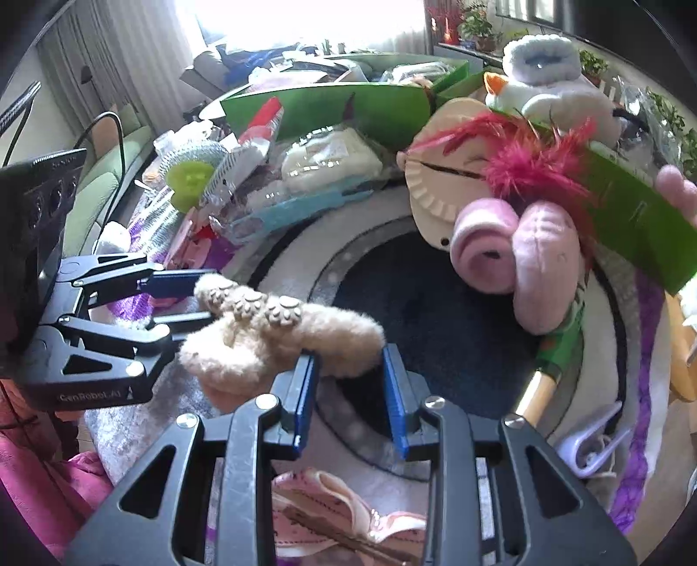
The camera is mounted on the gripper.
Which is further off, point (539, 214) or the cream dumpling mould at (436, 187)? Answer in a sentence.
=> Between point (539, 214) and the cream dumpling mould at (436, 187), the object deeper in the scene is the cream dumpling mould at (436, 187).
Determine whether the rug at (418, 300) is positioned farther from the camera than point (406, 484).
=> Yes.
Depth to point (531, 104), please. Answer in a sentence.
=> Measured from the camera, point (531, 104) is 128 mm away.
Camera-wise, point (156, 190) or point (295, 364), which is closer? Answer in a sentence.
=> Weighing point (156, 190) against point (295, 364) for camera distance, the nearer is point (295, 364).
distance from camera to point (398, 289)? Answer in a sentence.
=> Relative to the camera, point (398, 289) sits at a depth of 153 mm.
For this image, determine the depth of point (320, 437). Answer in a sentence.
=> The distance between the camera and point (320, 437) comes out to 114 mm.
